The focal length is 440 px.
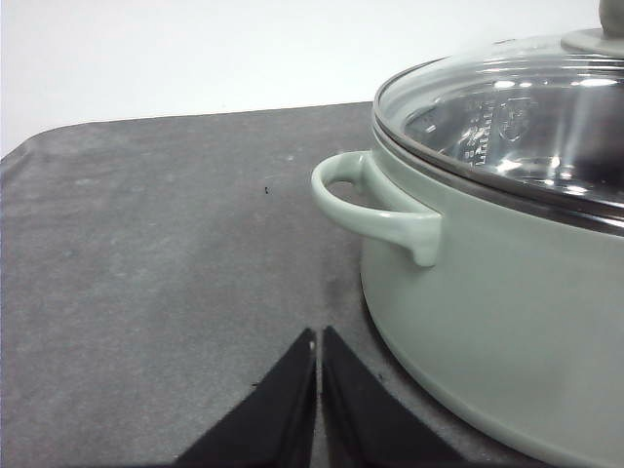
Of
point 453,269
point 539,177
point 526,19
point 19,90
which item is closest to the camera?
point 453,269

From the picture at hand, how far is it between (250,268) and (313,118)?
0.381m

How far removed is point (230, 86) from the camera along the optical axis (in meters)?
0.687

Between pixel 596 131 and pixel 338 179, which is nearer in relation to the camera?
pixel 338 179

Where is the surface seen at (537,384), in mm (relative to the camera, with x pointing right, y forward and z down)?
(82, 171, 58)

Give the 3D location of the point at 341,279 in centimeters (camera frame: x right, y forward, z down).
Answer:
(1.3, 34.1, 3.6)

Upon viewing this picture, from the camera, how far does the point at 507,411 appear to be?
189 mm

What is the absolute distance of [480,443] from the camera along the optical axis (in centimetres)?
22.5

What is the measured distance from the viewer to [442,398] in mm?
225

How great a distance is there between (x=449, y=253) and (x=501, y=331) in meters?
0.036

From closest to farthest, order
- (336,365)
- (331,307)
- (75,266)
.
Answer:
(336,365) < (331,307) < (75,266)

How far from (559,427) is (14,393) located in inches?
11.48

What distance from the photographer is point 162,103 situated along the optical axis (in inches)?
27.06

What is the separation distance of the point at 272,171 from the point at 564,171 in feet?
0.995

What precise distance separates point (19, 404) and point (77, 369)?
0.112 ft

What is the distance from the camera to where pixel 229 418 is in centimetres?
8.1

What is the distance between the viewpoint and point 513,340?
0.556ft

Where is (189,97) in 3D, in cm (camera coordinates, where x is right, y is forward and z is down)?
(-20.9, 68.8, -21.0)

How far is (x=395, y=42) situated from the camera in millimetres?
689

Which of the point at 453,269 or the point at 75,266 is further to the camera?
the point at 75,266

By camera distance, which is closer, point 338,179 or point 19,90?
point 338,179

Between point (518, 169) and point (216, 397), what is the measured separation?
263mm

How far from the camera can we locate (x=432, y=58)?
70.9 centimetres
